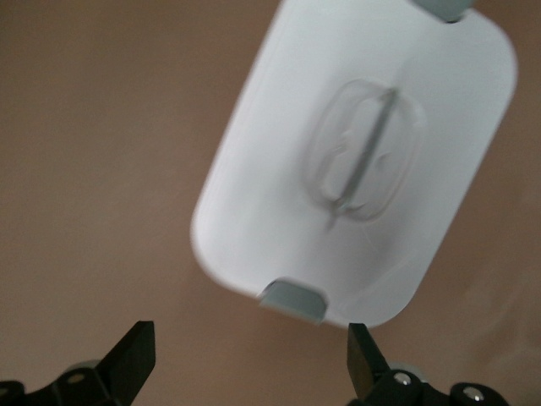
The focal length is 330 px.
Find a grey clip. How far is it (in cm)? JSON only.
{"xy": [292, 301], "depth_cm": 30.5}
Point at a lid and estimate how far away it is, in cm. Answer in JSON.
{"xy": [355, 161], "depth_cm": 31.4}
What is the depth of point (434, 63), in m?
0.30
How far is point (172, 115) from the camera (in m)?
0.37
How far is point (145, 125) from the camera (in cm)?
36.5
